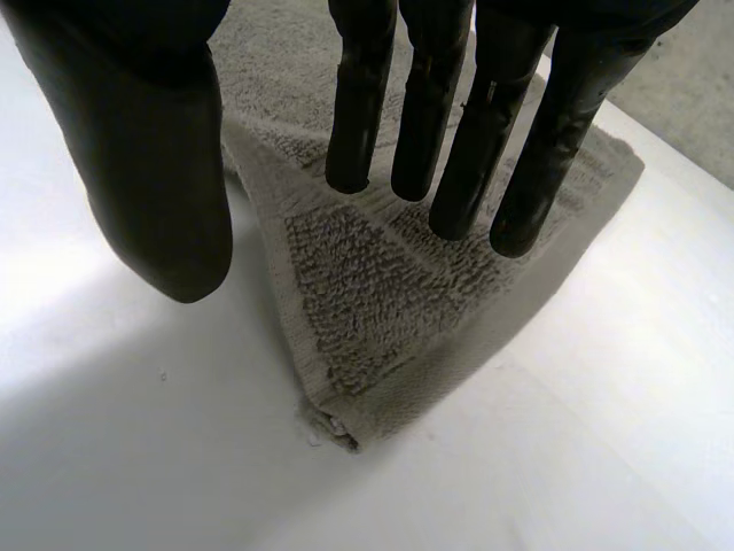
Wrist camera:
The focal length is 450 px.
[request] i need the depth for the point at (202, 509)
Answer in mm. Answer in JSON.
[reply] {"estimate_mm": 94}
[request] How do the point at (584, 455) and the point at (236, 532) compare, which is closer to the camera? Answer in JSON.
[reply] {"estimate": "point at (236, 532)"}
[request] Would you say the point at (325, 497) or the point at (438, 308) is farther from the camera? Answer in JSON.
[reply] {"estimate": "point at (438, 308)"}
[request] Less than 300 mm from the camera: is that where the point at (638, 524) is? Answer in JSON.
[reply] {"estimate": true}
